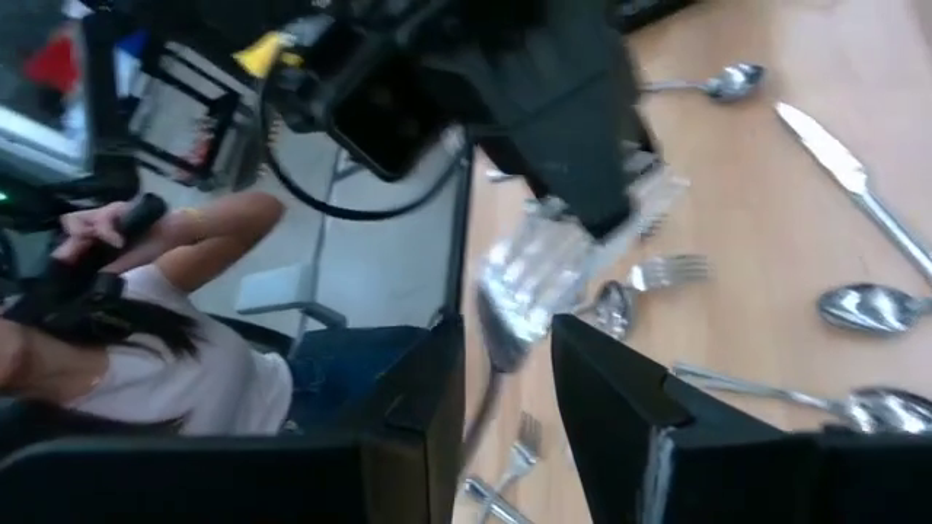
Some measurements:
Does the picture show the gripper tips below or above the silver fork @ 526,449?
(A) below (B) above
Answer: (B)
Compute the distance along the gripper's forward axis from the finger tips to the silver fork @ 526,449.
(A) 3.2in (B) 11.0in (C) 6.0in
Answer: (B)
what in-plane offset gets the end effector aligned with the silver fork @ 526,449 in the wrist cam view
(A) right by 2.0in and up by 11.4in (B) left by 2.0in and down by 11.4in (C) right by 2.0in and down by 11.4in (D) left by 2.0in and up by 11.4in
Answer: (C)
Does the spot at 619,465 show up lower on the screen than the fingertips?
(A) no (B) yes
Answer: (B)
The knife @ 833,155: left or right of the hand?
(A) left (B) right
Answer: (B)
